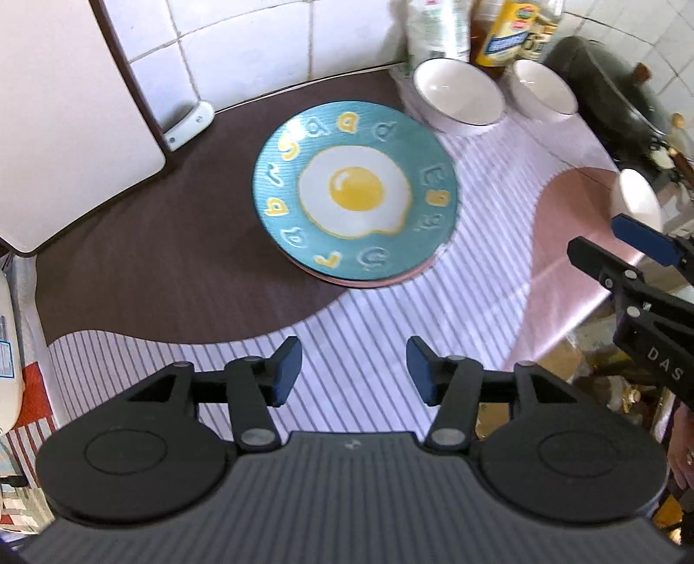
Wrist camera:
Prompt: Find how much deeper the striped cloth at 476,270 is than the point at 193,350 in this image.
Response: 5.0 cm

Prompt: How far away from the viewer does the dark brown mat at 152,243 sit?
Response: 29.0 cm

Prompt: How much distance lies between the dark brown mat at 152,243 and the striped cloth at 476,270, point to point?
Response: 33.5 cm

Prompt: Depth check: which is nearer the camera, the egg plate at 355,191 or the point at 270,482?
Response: the point at 270,482

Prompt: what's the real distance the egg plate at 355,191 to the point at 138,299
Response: 24.1 cm

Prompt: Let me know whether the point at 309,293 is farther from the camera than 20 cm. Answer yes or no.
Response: yes

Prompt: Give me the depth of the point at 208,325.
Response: 27.7 cm

